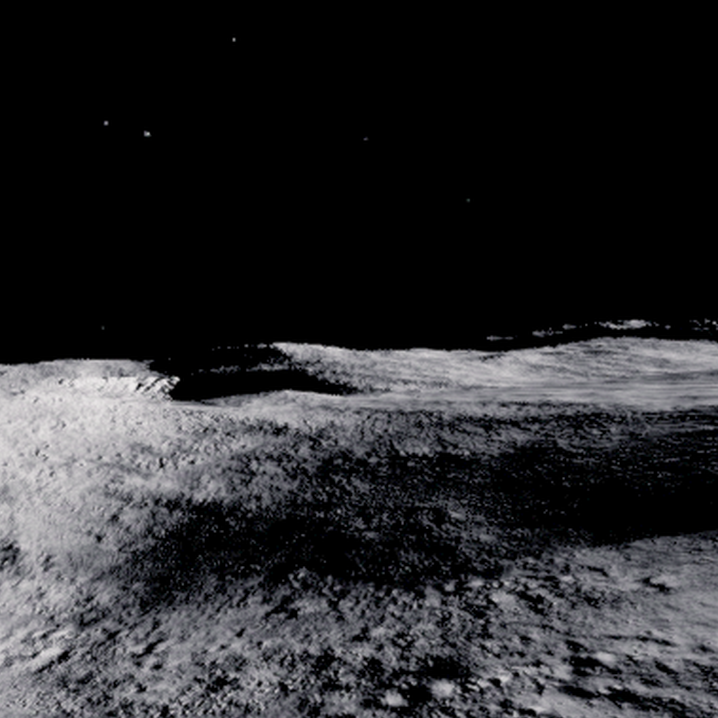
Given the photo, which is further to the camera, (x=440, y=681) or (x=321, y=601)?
(x=321, y=601)

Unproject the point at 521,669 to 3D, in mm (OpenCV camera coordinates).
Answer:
(4671, 8798, 16461)

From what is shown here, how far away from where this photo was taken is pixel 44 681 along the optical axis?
26901 millimetres

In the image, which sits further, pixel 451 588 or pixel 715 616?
pixel 451 588

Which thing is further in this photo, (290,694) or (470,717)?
(290,694)

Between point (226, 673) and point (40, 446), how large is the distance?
58.4 m

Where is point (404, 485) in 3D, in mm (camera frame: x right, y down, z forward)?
(4463, 11530, 54021)

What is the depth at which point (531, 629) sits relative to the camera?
20016 millimetres

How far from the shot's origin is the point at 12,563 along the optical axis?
48.3 m

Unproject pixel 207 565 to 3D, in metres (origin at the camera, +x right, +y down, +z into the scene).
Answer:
(-10.10, 14.52, 43.97)

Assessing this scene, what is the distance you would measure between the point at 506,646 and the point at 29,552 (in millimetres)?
43268

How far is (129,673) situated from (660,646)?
20.6 meters

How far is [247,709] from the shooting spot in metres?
18.3

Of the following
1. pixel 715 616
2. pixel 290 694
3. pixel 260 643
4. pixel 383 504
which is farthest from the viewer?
pixel 383 504

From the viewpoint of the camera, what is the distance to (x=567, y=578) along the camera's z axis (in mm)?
25783

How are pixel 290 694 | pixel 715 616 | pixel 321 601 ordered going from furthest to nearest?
1. pixel 321 601
2. pixel 290 694
3. pixel 715 616

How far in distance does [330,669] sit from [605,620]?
371 inches

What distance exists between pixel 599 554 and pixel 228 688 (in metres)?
18.0

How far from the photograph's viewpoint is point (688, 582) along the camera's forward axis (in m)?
20.8

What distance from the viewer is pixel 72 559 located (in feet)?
161

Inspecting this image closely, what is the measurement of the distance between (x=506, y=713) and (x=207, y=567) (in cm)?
3341

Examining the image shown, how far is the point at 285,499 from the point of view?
57070mm

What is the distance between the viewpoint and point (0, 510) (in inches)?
2228
